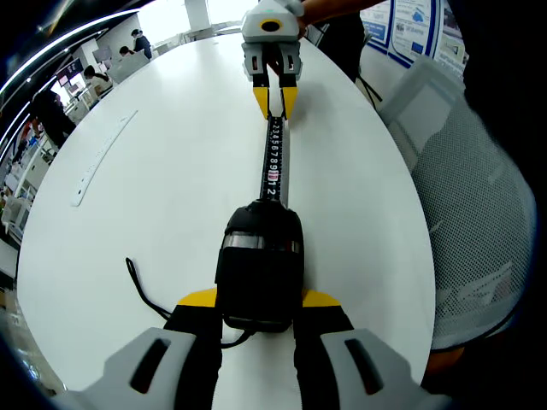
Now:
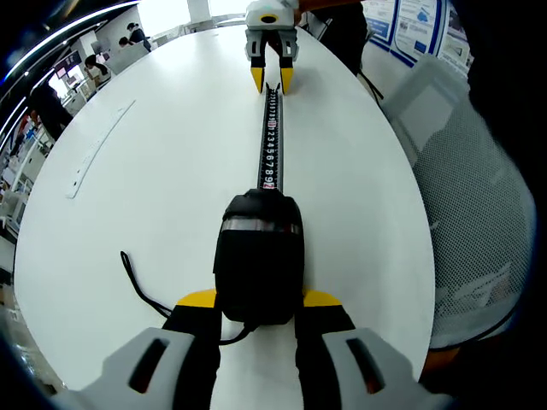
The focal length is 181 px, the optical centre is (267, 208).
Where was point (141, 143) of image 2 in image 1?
[145, 150]
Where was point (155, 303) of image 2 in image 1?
[158, 308]
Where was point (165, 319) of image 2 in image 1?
[167, 320]
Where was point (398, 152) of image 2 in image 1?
[397, 157]
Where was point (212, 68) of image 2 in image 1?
[213, 78]
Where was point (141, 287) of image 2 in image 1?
[145, 292]
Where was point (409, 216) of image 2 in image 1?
[409, 220]
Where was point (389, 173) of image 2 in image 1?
[388, 179]
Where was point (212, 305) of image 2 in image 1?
[213, 305]
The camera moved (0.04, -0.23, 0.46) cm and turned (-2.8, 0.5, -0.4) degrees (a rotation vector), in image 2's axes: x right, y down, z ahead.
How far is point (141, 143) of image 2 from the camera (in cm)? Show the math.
Same point in image 1: (145, 150)
Lens distortion: too large to triangulate
Estimated depth ≈ 22.7 cm
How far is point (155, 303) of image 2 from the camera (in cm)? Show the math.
Same point in image 1: (158, 308)
Lens distortion: too large to triangulate
Estimated depth ≈ 12.9 cm
